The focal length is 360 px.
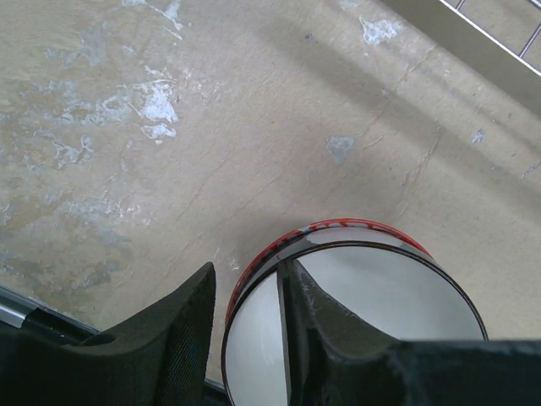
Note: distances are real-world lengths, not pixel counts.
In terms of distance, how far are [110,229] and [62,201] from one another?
33 mm

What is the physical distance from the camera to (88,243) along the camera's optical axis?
0.230 meters

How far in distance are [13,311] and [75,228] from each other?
69mm

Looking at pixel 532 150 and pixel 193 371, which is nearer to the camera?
pixel 193 371

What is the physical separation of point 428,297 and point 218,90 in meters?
0.156

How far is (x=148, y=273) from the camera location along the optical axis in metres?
0.234

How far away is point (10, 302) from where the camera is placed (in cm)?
23.3

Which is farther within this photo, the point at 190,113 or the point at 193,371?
the point at 190,113

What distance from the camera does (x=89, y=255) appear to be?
23.1 cm

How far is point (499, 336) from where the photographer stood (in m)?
0.246

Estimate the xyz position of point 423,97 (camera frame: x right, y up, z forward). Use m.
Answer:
(0.091, 0.063, 0.215)

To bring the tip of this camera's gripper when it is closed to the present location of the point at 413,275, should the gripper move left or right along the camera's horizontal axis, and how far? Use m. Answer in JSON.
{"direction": "right", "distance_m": 0.063}

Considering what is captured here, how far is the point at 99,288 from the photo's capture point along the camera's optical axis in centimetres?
23.6

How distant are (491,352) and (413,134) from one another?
0.676 feet

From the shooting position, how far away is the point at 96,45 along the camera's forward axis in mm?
207

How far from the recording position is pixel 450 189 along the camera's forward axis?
8.90 inches

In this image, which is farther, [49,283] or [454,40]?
[49,283]

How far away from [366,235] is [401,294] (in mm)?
27

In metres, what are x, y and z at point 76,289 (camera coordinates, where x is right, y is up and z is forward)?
(-0.127, -0.057, 0.236)

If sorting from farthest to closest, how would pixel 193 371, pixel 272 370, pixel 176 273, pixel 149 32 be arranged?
1. pixel 176 273
2. pixel 149 32
3. pixel 272 370
4. pixel 193 371

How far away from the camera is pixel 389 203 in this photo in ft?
0.745

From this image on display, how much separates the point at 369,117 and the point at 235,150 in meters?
0.083

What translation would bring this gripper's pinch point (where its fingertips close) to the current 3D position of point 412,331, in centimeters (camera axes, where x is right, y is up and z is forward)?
(6.6, -2.8, 0.3)

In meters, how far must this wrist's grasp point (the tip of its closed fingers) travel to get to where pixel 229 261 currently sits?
0.088

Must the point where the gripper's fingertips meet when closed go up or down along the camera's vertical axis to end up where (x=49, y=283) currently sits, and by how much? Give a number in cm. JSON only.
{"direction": "down", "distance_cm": 2.6}

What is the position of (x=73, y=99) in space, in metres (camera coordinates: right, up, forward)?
(-0.116, 0.061, 0.213)

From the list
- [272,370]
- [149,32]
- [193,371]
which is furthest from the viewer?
[149,32]
